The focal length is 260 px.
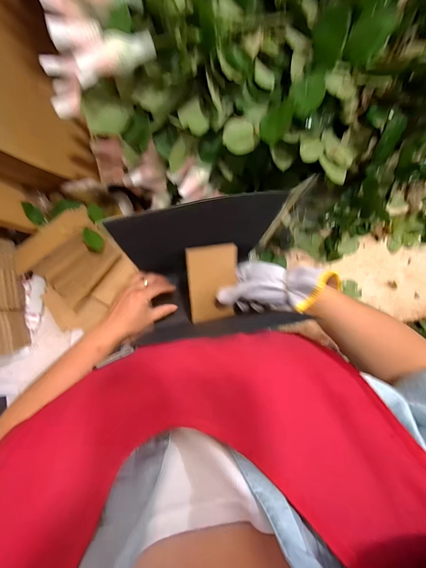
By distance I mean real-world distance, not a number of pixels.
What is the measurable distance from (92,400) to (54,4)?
1.414ft

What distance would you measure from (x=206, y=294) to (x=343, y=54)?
1.232ft

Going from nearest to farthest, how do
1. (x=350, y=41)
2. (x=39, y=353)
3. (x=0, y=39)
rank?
(x=350, y=41) < (x=0, y=39) < (x=39, y=353)

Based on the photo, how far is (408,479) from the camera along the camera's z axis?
14.7cm

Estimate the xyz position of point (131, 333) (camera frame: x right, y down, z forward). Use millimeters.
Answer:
(-132, 80, 416)

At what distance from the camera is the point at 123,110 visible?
33.8 centimetres

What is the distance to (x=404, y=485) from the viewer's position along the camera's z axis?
14.6cm

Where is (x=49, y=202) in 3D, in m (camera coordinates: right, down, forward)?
(-0.341, -0.171, 0.538)

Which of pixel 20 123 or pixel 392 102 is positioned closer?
pixel 392 102

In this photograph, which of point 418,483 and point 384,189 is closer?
point 418,483

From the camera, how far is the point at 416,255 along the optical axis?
0.60m

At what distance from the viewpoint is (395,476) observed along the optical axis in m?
0.15

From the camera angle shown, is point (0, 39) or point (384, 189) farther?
point (384, 189)

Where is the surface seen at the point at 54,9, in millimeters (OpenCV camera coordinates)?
(-183, -317, 297)

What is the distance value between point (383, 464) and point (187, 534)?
4.81 inches

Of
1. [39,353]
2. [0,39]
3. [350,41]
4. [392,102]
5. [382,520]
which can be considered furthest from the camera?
[39,353]

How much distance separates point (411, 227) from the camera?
591mm

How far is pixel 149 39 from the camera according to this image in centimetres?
28.3

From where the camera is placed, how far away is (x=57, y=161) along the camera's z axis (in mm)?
496

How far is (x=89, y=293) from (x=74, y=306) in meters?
0.04

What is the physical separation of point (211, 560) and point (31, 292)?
1.830 ft

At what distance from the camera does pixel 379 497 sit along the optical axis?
5.71 inches

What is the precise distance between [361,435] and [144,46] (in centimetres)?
41.6
